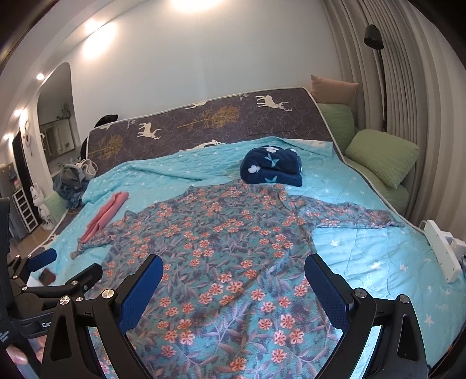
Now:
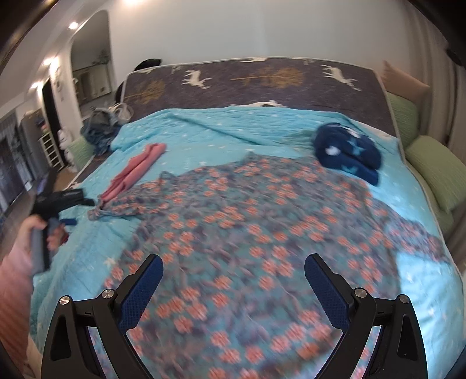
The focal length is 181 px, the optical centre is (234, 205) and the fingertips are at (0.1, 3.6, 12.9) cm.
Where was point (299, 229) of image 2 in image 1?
[220, 228]
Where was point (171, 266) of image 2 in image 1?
[133, 266]
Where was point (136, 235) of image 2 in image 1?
[110, 252]
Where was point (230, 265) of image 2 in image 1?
[171, 257]
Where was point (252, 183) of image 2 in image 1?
[190, 207]
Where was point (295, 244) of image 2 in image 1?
[216, 237]
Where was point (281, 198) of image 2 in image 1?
[210, 212]
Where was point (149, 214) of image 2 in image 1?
[118, 238]
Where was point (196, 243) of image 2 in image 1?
[149, 249]
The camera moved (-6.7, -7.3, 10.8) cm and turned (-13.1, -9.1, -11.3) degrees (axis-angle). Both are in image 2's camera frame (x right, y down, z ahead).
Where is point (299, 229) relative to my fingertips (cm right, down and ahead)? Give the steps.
In image 1: (220, 228)
Lens distortion: too large to triangulate
Depth ≈ 25.3 cm
Right of the camera ≈ 9.6 cm
Down from the camera ≈ 3.6 cm
Offset = (right, down, depth) - fingertips = (9.6, 3.6, 25.3) - (0.1, 3.6, 12.9) = (9.5, 0.0, 12.4) cm
Between the fingers? no
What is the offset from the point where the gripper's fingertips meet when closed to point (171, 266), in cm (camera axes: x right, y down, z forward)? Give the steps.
In image 1: (133, 266)
Lens distortion: large, but it has little effect on this depth
Without the rotation = (133, 266) rotated by (13.1, 9.1, 11.3) degrees = (166, 204)
Disparity in y = 204 - 266 = -62 px
Pixels from centre = 204 - 205 = -1 px
Depth = (focal length * move down - pixels from centre * move ahead) / disparity = (181 * (-7.3) - (-1) * 10.8) / (-62) = (-1321.3 - (-10.8)) / (-62) = -1310.5 / (-62) = 21.1 cm
Right of the camera ≈ -8.0 cm
Down from the camera ≈ 7.7 cm
Offset = (right, down, depth) - fingertips = (-8.0, 7.7, 21.1) - (0.1, 3.6, 12.9) = (-8.1, 4.1, 8.2) cm
Between the fingers? no
